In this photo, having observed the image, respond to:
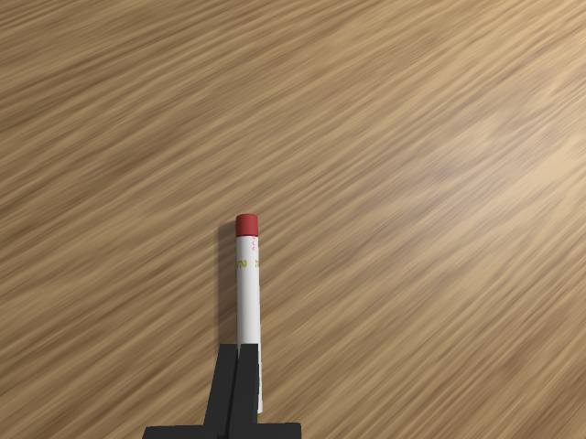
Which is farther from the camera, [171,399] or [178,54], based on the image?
[178,54]

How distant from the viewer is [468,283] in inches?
8.89

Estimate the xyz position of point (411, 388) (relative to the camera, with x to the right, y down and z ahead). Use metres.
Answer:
(0.064, 0.091, 0.206)

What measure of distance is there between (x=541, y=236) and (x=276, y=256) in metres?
0.170

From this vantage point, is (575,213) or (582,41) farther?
(582,41)

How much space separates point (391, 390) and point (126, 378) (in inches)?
5.32

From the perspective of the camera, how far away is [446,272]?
0.739 feet

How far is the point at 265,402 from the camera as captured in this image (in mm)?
192

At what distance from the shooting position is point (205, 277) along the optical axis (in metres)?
0.201

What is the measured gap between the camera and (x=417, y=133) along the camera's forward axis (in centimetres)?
24.4

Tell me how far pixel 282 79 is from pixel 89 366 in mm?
189

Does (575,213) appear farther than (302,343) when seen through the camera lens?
Yes

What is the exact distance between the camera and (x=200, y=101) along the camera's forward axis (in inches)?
8.78

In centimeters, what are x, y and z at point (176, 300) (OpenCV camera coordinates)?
(-6.0, 4.2, 19.6)

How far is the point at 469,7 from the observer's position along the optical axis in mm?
275

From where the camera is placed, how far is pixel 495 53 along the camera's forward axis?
27.0 centimetres

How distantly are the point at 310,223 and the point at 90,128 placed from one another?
13.2 cm
